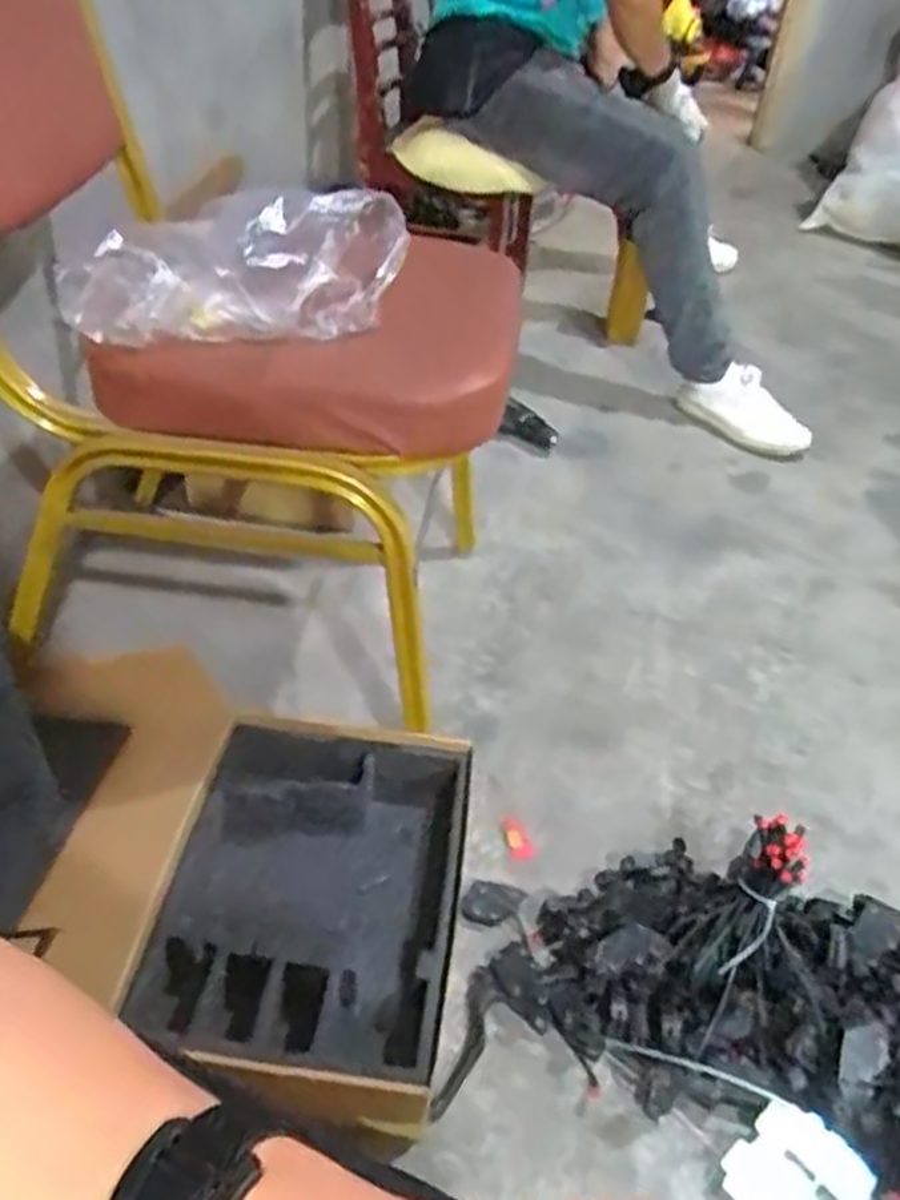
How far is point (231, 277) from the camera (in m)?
0.69
